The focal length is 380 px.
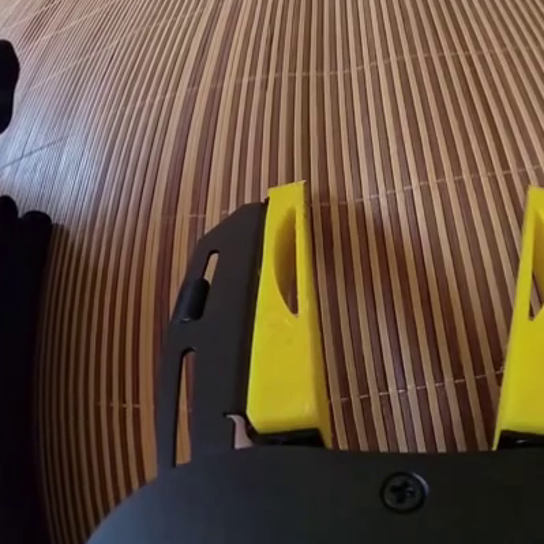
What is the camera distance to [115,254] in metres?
0.21

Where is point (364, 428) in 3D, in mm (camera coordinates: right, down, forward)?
(31, 61, 142)

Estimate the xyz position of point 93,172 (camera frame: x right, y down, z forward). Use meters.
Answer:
(-0.121, -0.058, 0.246)

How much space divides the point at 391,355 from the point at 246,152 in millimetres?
127

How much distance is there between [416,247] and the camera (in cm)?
15.5

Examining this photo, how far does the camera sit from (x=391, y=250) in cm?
15.9

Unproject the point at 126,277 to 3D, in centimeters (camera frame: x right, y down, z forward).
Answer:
(-7.7, 0.5, 20.5)

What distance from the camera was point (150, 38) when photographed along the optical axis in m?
0.28

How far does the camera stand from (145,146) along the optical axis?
9.21 inches

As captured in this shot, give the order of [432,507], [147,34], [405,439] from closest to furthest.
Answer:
[432,507]
[405,439]
[147,34]

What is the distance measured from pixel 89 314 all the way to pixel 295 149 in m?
0.14

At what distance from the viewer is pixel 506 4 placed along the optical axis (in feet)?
0.59

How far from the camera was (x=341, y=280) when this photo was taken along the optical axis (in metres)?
0.16

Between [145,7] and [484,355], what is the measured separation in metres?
0.39

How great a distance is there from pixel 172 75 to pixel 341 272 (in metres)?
0.19

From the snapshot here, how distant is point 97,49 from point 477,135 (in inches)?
13.34

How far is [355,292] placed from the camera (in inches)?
6.27

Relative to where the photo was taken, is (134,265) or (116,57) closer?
(134,265)

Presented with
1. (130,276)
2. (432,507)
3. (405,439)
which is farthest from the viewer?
(130,276)

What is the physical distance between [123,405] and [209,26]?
10.06 inches

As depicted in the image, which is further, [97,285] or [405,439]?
[97,285]

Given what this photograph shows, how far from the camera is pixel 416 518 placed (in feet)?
0.16

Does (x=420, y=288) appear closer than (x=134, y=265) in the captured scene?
Yes
